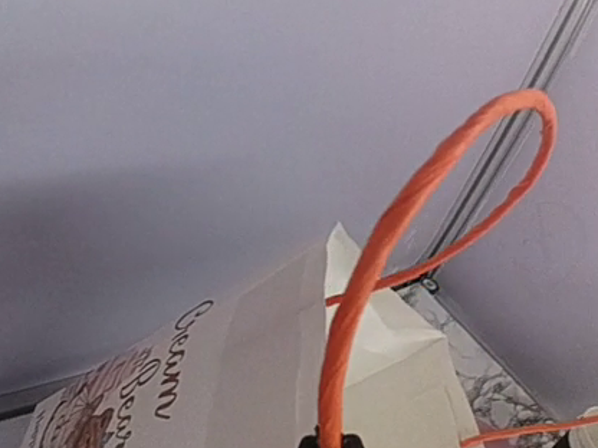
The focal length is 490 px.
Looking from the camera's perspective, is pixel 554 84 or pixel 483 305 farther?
pixel 483 305

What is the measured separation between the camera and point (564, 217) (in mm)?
669

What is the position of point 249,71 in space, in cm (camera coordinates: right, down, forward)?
(-4.1, -12.4, 38.1)

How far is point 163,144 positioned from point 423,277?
59.8cm

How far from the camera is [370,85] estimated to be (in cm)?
47.5

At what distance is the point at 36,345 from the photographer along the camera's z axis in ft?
1.424

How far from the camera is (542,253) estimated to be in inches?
27.73

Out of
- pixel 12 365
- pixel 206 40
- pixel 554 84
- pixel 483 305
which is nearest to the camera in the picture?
pixel 206 40

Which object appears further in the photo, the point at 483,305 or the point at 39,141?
the point at 483,305

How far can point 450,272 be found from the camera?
2.790 ft

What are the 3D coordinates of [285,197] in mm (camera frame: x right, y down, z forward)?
(-14, -28, 514)

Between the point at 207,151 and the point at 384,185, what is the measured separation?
279mm

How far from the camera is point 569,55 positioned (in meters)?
0.615

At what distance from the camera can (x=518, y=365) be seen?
2.497 feet

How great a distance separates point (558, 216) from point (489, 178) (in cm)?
13.1

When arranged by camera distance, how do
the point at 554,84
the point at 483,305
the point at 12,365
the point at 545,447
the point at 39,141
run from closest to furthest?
the point at 39,141 < the point at 12,365 < the point at 545,447 < the point at 554,84 < the point at 483,305

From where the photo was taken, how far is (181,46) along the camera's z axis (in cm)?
33.1

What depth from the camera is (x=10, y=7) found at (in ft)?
0.788

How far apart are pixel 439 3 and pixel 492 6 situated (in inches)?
4.00

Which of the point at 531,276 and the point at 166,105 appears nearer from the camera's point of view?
the point at 166,105

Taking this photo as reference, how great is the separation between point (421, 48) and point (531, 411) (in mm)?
548

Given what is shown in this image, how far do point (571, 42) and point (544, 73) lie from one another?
66 millimetres

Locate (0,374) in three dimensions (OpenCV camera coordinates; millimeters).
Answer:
(-311, 157, 425)
